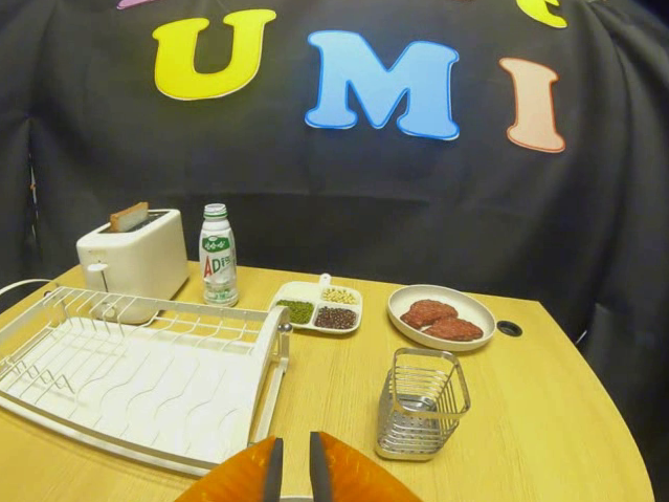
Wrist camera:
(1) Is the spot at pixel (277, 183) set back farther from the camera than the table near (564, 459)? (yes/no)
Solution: Yes
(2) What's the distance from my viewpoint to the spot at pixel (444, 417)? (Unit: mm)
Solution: 252
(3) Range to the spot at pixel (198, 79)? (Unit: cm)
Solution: 66.5
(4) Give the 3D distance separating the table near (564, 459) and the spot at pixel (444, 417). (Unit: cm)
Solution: 22.5
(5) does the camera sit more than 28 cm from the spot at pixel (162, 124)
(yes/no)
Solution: Yes
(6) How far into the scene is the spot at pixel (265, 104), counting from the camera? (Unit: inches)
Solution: 27.3
